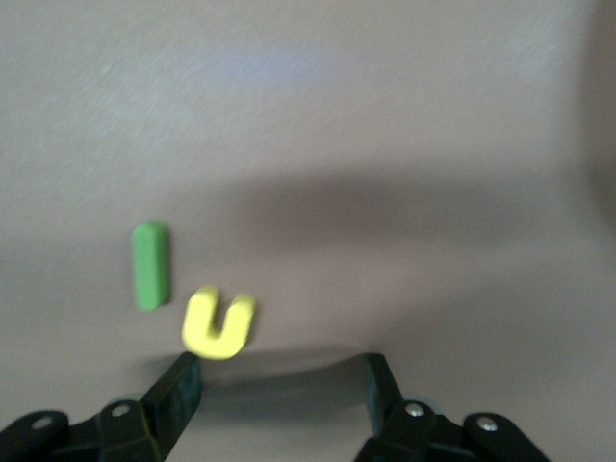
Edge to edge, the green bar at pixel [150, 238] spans 12 millimetres.
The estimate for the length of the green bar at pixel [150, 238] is 33 millimetres.
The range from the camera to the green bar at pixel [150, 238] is 133 millimetres.
